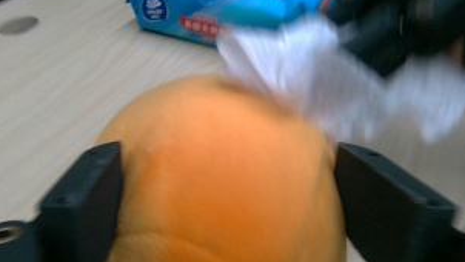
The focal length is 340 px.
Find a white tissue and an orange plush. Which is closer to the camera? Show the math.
White tissue: pixel (290, 62), depth ~ 10.6 cm
Orange plush: pixel (227, 258), depth ~ 7.2 cm
Depths: 7.2 < 10.6
Answer: orange plush
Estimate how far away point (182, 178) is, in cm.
8.0
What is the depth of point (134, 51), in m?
0.352
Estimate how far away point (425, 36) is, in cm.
10.8
